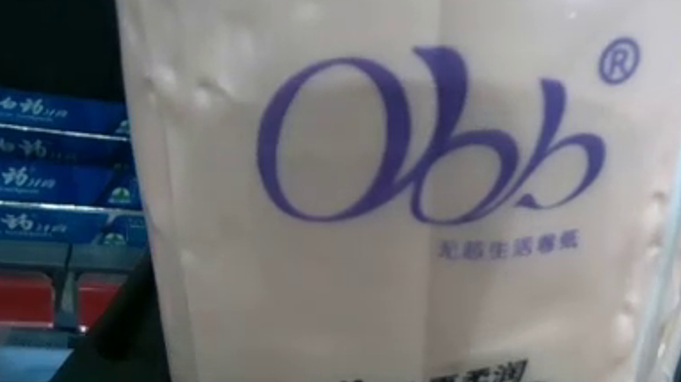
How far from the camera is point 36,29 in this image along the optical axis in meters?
0.51

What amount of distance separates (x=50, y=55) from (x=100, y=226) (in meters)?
0.20

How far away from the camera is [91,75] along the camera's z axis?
0.50m

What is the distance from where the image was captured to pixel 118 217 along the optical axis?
0.37m

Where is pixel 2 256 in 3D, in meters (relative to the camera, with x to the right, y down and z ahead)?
(-0.215, 0.042, 0.375)

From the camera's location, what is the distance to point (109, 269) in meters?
0.39

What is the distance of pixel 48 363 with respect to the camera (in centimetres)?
70.9

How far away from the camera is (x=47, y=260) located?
15.01 inches

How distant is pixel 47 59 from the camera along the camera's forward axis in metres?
0.50

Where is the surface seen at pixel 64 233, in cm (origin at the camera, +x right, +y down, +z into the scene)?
(-17.7, 2.8, 37.8)

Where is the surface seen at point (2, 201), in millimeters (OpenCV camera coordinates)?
(-203, 7, 355)

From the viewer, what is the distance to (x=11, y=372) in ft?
2.32

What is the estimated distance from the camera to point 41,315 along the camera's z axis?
38.7cm
